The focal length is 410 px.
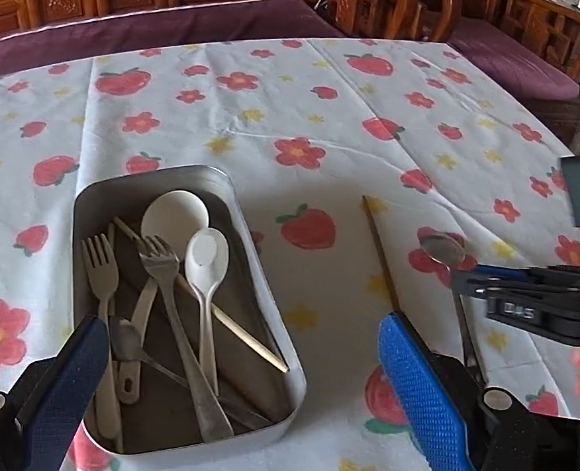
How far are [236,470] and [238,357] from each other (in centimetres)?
7.9

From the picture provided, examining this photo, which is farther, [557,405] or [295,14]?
[295,14]

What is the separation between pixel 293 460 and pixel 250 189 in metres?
0.25

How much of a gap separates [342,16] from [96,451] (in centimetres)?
111.1

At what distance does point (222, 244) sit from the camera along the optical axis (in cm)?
29.4

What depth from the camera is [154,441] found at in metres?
0.22

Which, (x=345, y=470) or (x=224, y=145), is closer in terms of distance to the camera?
(x=345, y=470)

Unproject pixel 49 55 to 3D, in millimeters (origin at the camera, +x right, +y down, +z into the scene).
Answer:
(-572, -431, 785)

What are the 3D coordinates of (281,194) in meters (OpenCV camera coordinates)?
(-0.008, -0.039, 0.384)

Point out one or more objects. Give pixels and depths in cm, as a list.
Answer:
- flowered tablecloth (312, 104): 50.2 cm
- metal tray (279, 324): 23.7 cm

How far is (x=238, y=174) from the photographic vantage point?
395mm

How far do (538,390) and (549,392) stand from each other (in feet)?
0.04

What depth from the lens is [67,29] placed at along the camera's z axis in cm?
90.2

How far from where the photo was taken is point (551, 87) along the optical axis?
0.97 m

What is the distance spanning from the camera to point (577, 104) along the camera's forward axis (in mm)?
1062

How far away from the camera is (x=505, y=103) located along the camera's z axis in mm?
598

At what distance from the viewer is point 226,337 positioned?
279 mm
